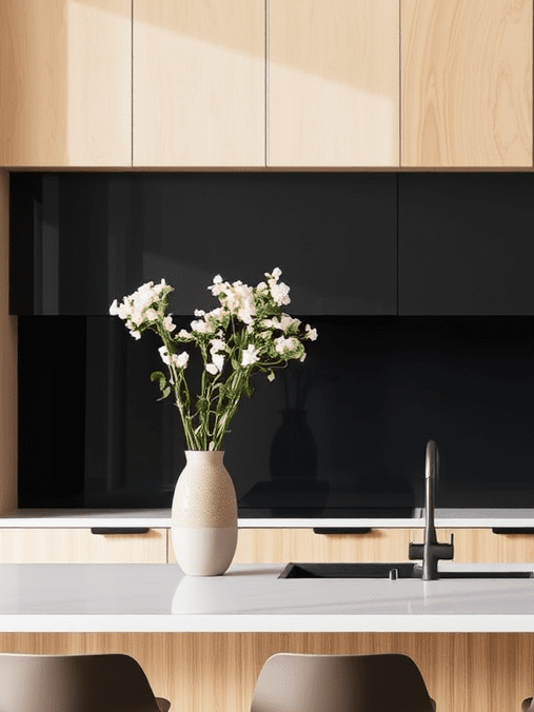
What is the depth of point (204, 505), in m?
3.387
